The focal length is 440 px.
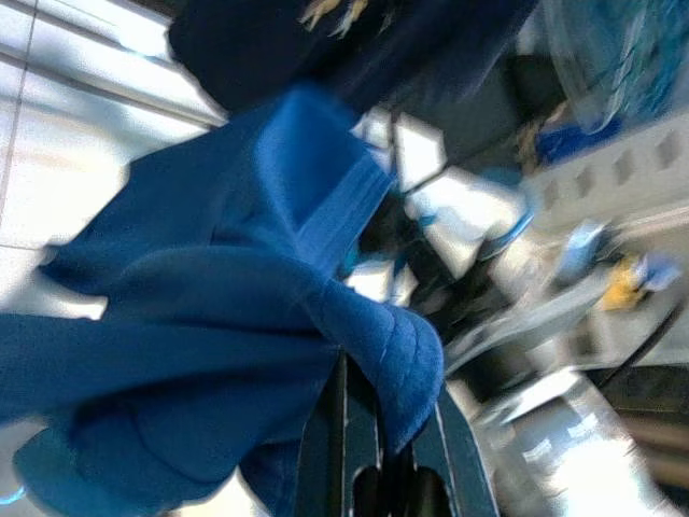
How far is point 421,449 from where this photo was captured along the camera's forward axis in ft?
0.228

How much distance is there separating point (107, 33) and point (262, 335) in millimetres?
1103

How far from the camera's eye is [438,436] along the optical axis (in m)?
0.071

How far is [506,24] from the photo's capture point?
0.541 m

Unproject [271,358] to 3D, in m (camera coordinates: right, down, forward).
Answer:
(-0.019, 0.026, 0.113)

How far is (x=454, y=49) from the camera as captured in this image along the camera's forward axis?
1.934 ft

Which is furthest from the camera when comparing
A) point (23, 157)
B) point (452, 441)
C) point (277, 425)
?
point (23, 157)

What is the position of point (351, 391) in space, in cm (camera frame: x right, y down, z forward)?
(0.1, 2.3, 7.6)

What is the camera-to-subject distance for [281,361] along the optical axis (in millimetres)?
112

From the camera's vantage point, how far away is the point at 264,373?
0.383ft

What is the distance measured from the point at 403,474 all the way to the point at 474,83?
0.616 metres

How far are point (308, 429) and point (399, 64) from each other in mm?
633

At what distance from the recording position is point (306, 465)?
6.9cm

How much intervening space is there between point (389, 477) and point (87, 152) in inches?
39.20

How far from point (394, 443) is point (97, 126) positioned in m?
1.023

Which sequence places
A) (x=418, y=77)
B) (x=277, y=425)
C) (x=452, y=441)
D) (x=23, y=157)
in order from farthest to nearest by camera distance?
(x=23, y=157) > (x=418, y=77) > (x=277, y=425) > (x=452, y=441)

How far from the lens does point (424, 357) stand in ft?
0.255

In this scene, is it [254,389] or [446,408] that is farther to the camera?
[254,389]

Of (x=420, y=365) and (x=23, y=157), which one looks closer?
(x=420, y=365)

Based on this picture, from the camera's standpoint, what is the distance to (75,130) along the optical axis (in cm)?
86.9

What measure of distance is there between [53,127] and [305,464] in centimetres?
100.3

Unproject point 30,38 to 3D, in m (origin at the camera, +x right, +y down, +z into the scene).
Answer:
(-0.621, -0.431, 0.854)
